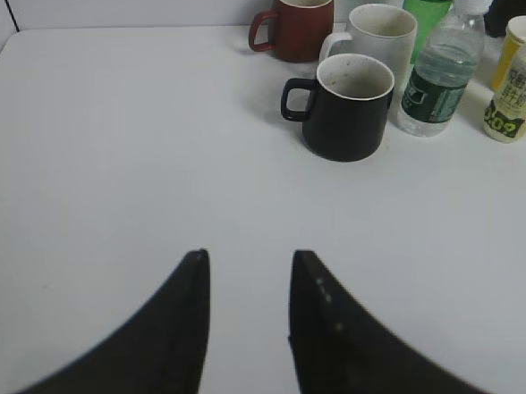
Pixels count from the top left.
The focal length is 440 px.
Work out how far left or right the black cup at 343,119 is from the claw. Give it in inches. Roughly is fine. Spell it out.
Answer: Four inches right
